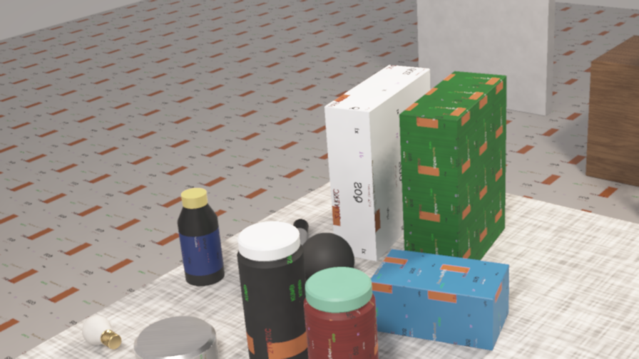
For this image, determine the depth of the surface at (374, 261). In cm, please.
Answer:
About 113.8 centimetres.
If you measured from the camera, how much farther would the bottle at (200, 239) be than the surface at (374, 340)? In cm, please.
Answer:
About 23.9 centimetres.
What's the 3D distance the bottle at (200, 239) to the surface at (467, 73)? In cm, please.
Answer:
About 38.3 centimetres.
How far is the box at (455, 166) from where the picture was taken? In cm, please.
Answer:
About 100.2 centimetres.
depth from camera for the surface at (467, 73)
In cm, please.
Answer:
About 112.9 centimetres.
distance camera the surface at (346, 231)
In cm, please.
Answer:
About 114.2 centimetres.
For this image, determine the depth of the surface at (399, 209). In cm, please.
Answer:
About 117.3 centimetres.
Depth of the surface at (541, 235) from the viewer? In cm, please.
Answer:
About 116.9 centimetres.
